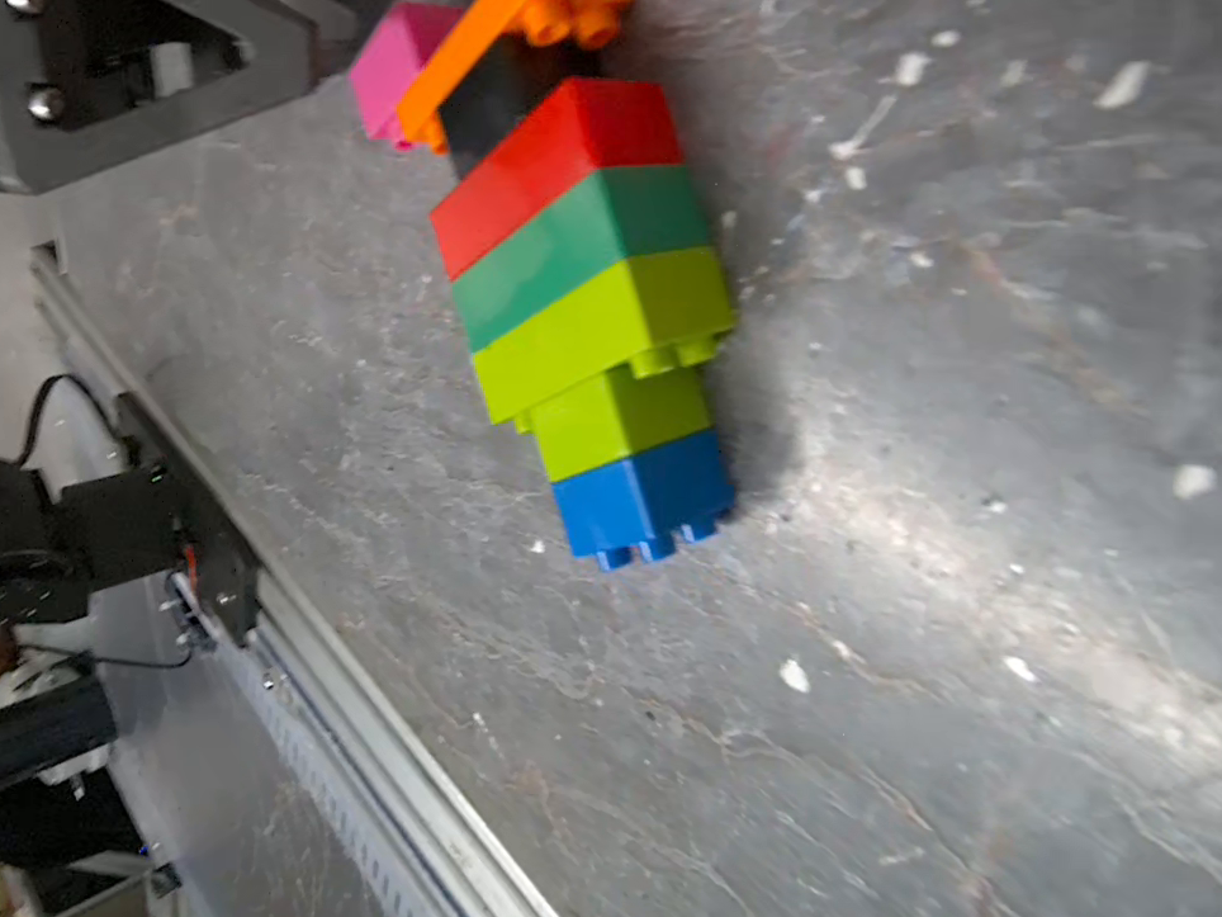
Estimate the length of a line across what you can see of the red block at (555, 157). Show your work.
True size ~ 6.8 cm
Edges: (432, 221), (665, 100)
Apparent size = sqrt((665 - 432)**2 + (221 - 100)**2) = 263 px
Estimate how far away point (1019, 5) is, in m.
0.149
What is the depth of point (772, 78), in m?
0.187
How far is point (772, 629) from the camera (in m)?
0.223
